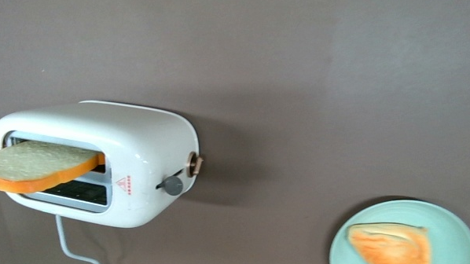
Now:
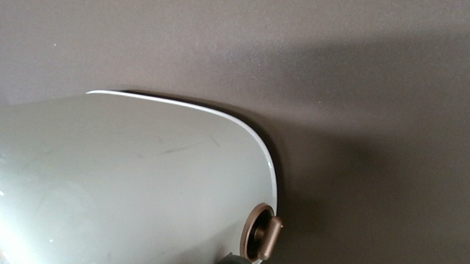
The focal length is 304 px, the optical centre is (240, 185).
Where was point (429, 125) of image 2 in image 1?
[255, 117]
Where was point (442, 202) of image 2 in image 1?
[263, 146]
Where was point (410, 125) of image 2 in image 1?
[249, 117]
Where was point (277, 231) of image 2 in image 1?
[200, 163]
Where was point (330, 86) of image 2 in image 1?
[219, 102]
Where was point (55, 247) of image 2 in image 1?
[141, 149]
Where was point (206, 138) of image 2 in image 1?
[171, 122]
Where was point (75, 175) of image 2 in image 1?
[137, 129]
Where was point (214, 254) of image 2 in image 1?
[180, 167]
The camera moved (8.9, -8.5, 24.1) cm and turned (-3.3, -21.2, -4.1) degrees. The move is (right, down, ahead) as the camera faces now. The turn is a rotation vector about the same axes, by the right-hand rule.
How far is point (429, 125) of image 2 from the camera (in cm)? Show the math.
Same point in image 1: (255, 117)
Lens distortion: small
With the camera's turn undone = (255, 117) rotated by (3.3, 21.2, 4.1) degrees = (383, 96)
Parallax in x = 383 - 429 = -46 px
Pixels from centre = 383 - 240 = 143 px
Depth = (focal length * move right - pixels from centre * move ahead) / parallax = (304 * 8.9 - 143 * 24.1) / (-46) = (2705.6 - 3446.3) / (-46) = -740.7 / (-46) = 16.1 cm
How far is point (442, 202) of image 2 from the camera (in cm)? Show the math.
Same point in image 1: (263, 146)
Lens distortion: small
With the camera's turn undone = (263, 146) rotated by (3.3, 21.2, 4.1) degrees = (390, 129)
Parallax in y = 129 - 202 = -73 px
Pixels from centre = 129 - 185 = -56 px
Depth = (focal length * move down - pixels from centre * move ahead) / parallax = (304 * (-8.5) - (-56) * 24.1) / (-73) = (-2584 - (-1349.6)) / (-73) = -1234.4 / (-73) = 16.9 cm
